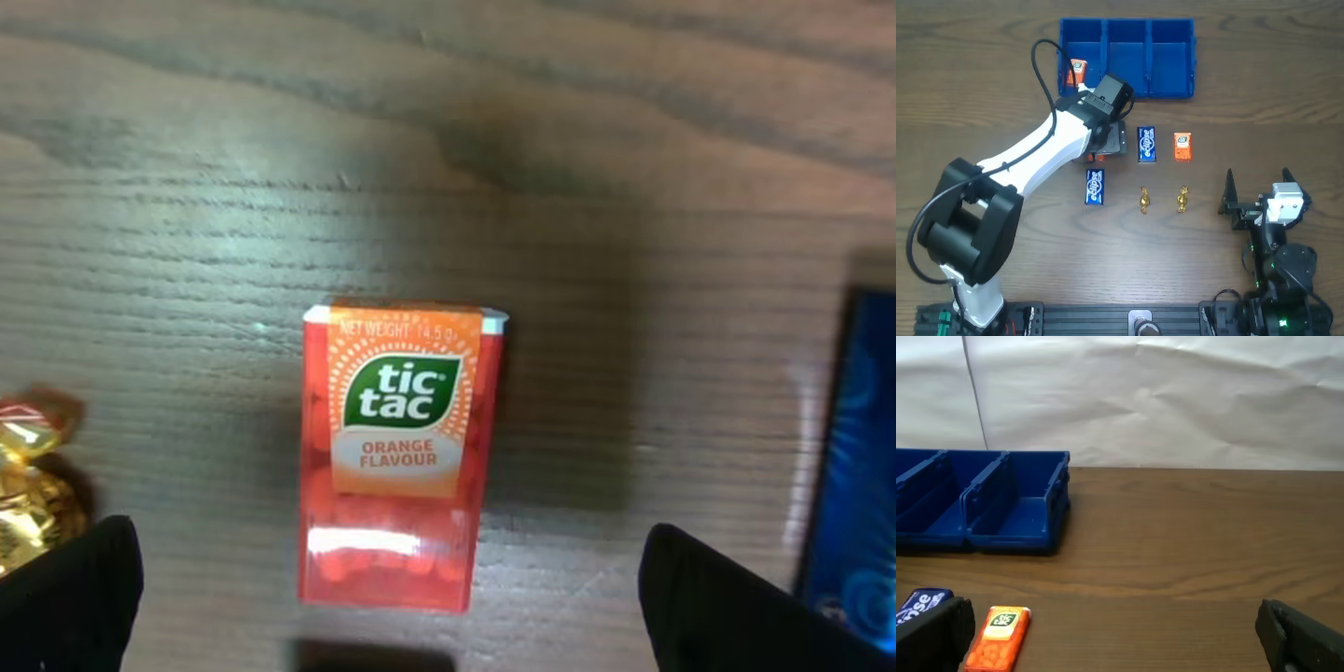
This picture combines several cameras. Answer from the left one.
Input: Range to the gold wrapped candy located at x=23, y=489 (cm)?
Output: I'd estimate 11.6 cm.
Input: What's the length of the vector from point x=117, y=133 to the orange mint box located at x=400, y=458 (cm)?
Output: approx 8.6 cm
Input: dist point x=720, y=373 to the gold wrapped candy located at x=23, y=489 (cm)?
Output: I'd say 14.9 cm.
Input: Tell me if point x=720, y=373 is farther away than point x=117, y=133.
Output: Yes
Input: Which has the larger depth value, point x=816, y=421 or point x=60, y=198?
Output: Point x=816, y=421 is deeper.
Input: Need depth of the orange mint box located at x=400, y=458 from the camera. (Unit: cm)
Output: Depth: 12.0 cm.
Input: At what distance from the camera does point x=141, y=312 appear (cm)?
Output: 12.0 cm, roughly.
